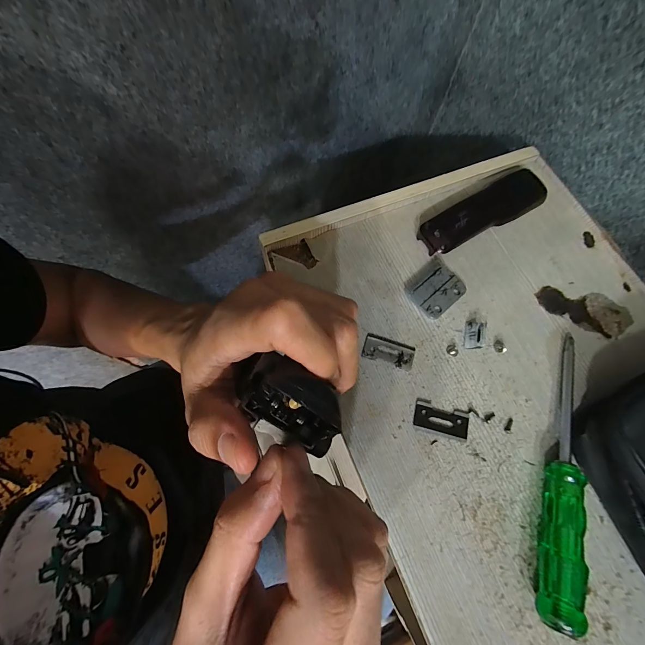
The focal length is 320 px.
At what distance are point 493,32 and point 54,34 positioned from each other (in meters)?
0.439

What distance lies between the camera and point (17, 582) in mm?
215

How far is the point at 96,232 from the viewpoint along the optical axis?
465 mm

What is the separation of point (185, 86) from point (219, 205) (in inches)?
7.11

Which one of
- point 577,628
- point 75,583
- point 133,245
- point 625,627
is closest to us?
point 577,628

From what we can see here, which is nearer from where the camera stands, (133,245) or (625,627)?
(625,627)

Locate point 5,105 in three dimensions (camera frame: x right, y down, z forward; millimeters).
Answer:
(-297, -203, 295)

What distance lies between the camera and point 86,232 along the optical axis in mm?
459

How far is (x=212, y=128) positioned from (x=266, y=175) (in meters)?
0.112

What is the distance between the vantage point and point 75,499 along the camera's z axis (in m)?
0.262

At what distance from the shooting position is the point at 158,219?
0.493 metres

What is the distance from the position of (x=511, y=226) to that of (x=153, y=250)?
1.745 feet

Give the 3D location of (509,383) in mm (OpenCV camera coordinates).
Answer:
(148, 48, 249)

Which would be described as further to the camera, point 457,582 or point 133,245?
point 133,245

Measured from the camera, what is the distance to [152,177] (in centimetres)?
42.7

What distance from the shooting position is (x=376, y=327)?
0.858 ft

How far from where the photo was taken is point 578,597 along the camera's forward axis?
0.602ft

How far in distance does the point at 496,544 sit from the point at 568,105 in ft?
1.312

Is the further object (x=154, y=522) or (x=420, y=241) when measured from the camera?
(x=154, y=522)

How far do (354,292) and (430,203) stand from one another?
12.3 centimetres

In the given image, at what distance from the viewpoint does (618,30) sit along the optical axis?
0.857 ft

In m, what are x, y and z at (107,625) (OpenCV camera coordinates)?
(-0.181, 0.256, 0.266)

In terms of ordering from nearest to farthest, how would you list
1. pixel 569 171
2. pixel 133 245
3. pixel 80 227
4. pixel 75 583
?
pixel 75 583, pixel 569 171, pixel 80 227, pixel 133 245
